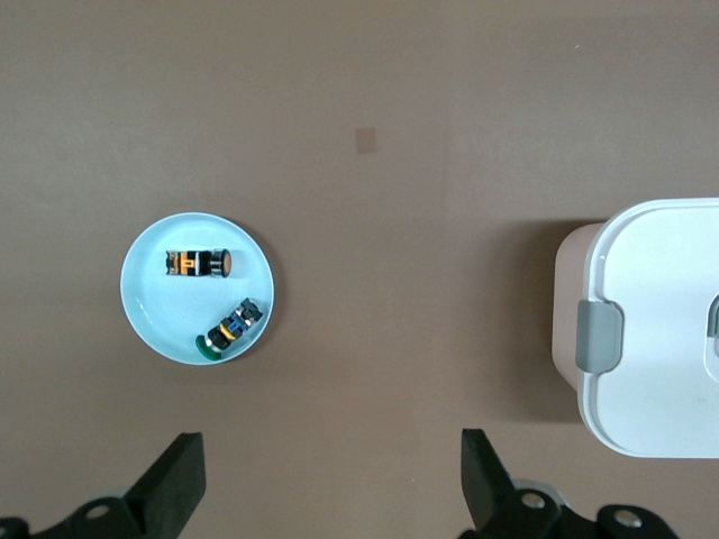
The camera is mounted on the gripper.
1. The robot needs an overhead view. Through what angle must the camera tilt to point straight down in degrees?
7 deg
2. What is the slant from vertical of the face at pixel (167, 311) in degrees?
89 deg
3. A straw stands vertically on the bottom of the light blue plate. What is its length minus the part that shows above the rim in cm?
1.6 cm
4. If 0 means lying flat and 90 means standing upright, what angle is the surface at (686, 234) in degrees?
3 deg
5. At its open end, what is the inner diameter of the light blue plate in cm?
17.6 cm
